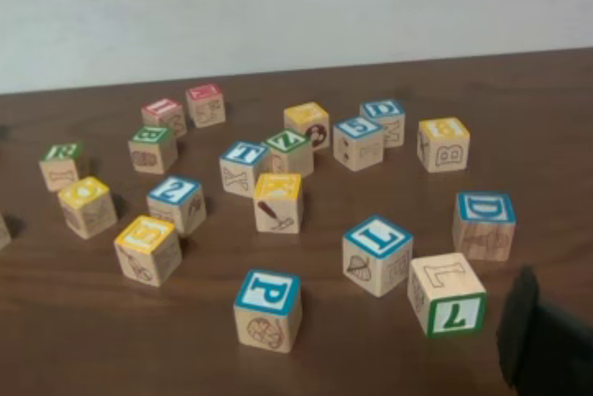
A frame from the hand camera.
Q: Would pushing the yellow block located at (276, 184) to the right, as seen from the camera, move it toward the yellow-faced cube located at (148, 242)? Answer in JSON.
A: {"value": "no"}
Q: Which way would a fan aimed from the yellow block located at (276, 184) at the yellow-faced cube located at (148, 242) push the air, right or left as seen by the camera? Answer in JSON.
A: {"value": "left"}
